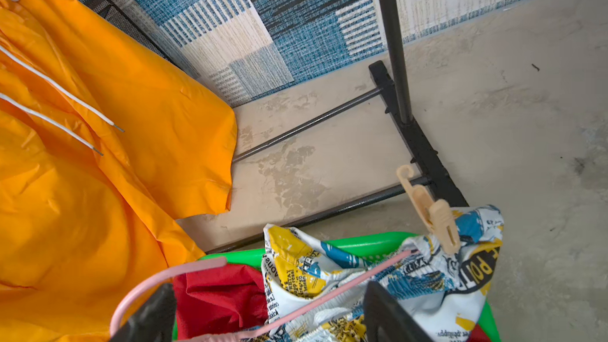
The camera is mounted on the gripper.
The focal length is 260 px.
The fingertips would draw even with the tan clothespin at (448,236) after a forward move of 0.095 meters.
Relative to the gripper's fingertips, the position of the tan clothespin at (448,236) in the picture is higher.
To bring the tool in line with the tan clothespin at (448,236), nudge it right.
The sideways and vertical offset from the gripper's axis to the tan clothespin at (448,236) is 0.140 meters right and 0.060 meters down.
